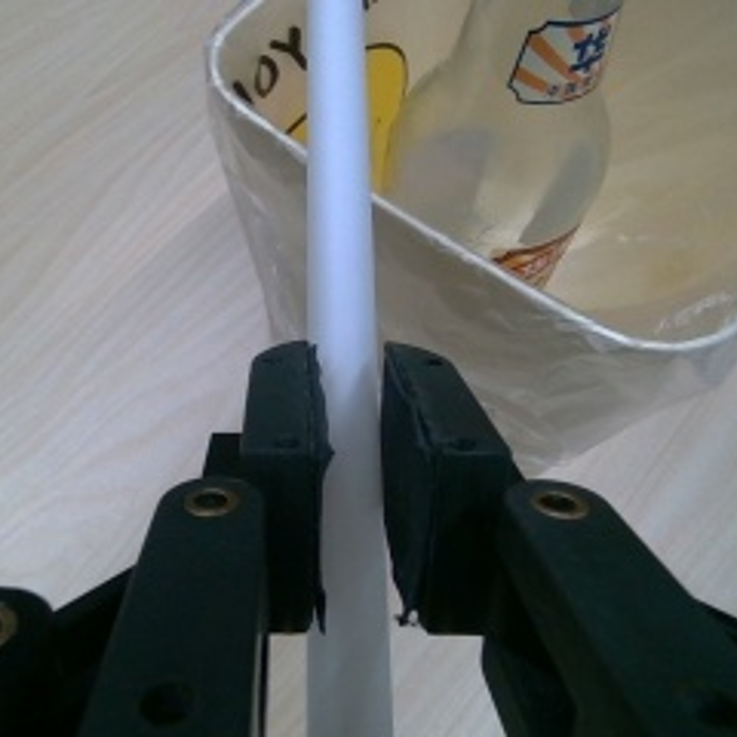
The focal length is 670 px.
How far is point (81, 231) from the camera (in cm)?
33.8
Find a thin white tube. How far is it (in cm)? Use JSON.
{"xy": [348, 692], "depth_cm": 9.2}
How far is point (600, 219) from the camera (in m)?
0.299
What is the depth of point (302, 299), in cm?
19.2
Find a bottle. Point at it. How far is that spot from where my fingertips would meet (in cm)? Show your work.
Where the fingertips would meet: at (352, 406), depth: about 11.2 cm
Bottle: at (495, 148), depth: about 16.7 cm
Forward = object depth - fingertip depth = 16.7 - 11.2 = 5.5 cm
Right of the fingertips: about 4.1 cm
Down from the fingertips: about -6.2 cm
Distance = sqrt(forward^2 + right^2 + down^2) = sqrt(5.5^2 + 4.1^2 + (-6.2)^2) = 9.2 cm
